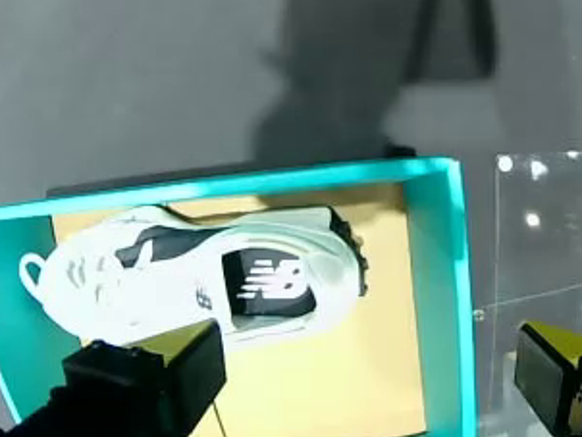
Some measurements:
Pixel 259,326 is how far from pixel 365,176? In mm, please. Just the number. 136
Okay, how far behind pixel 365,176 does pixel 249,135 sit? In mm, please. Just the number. 141
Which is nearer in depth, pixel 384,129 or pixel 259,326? pixel 259,326
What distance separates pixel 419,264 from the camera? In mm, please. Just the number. 316
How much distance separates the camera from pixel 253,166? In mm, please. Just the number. 356
